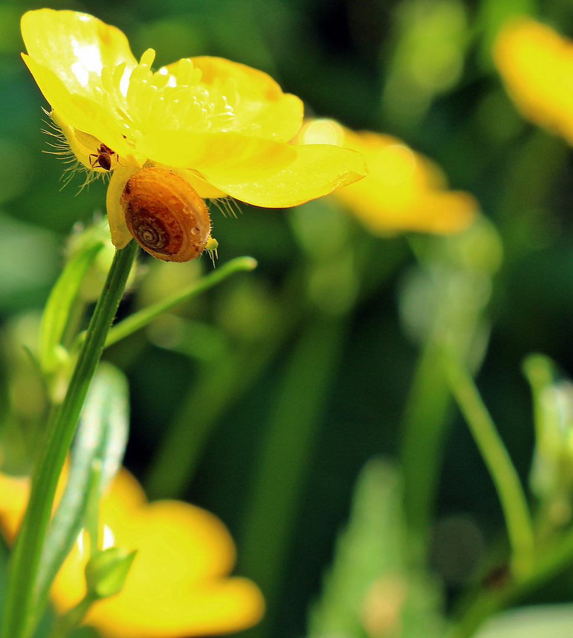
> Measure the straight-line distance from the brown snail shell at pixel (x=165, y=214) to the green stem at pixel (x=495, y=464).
From the brown snail shell at pixel (x=165, y=214) to the green stem at pixel (x=495, y=464) it is 6.0 cm.
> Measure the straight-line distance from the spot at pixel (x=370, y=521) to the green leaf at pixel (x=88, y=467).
From the spot at pixel (x=370, y=521) to the green leaf at pixel (x=88, y=467) it is 6.1 cm.
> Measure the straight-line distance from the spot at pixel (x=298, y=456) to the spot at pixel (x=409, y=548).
From the spot at pixel (x=298, y=456) to the spot at pixel (x=409, y=548) it is 2.8 cm.
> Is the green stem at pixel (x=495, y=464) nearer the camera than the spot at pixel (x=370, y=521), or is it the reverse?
Comparing how far the green stem at pixel (x=495, y=464) and the spot at pixel (x=370, y=521) are from the camera, the nearer is the green stem at pixel (x=495, y=464).
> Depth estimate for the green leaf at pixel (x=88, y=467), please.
The distance between the lens and the green leaf at pixel (x=88, y=467) is 9.2 cm.
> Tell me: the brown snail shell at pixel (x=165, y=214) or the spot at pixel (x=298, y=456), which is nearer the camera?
Between the brown snail shell at pixel (x=165, y=214) and the spot at pixel (x=298, y=456), the lens is nearest to the brown snail shell at pixel (x=165, y=214).
